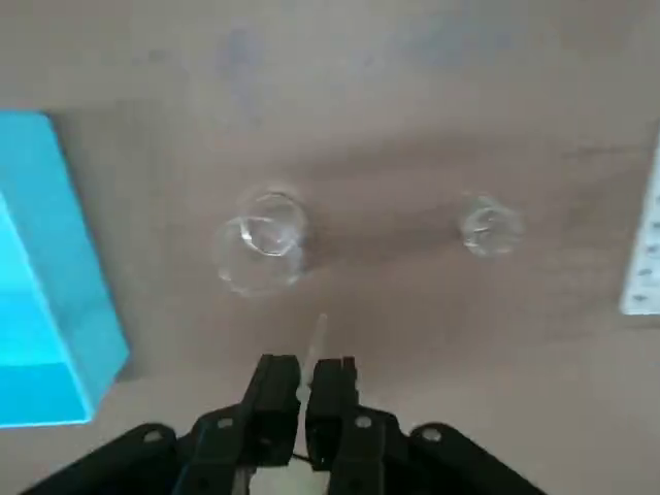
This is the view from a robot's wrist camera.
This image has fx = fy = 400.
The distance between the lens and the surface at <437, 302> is 472 mm.
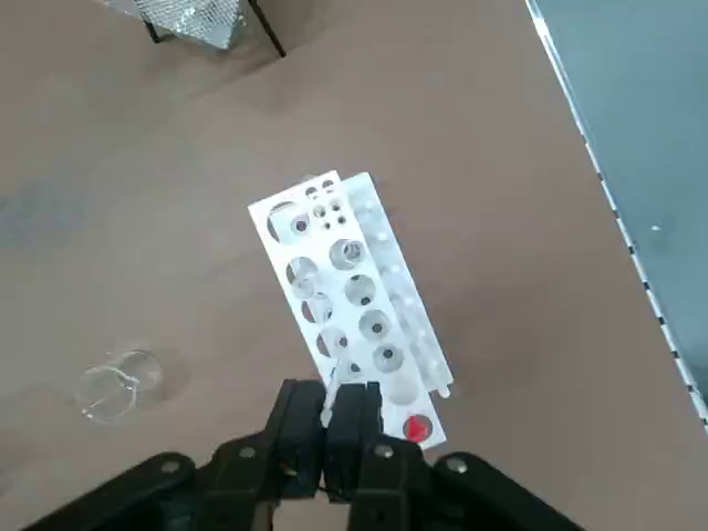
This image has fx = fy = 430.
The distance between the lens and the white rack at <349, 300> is 315 mm.
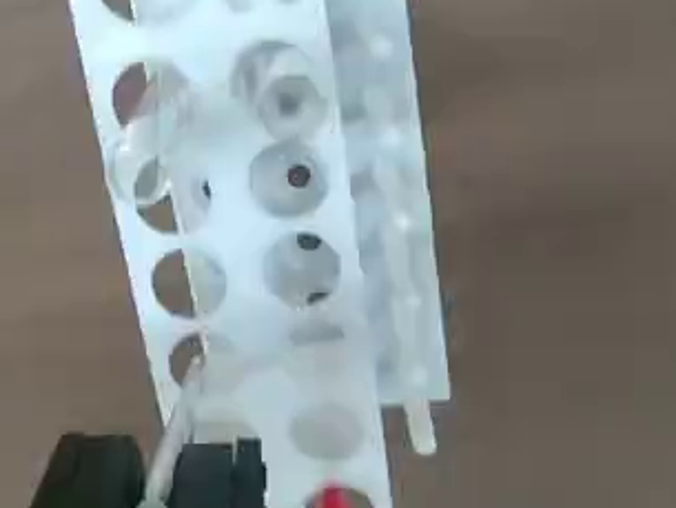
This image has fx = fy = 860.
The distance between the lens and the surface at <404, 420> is 390 mm.
